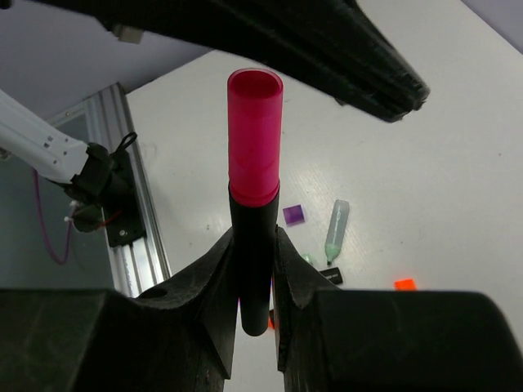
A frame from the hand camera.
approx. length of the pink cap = 4 cm
